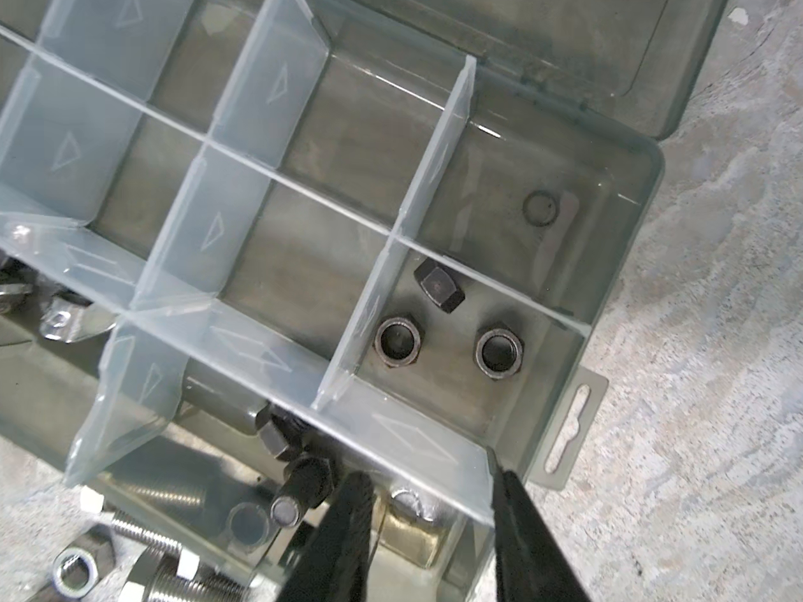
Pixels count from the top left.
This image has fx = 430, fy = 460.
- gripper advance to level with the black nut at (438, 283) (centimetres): 9.2
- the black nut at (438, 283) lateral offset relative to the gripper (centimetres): right by 0.8
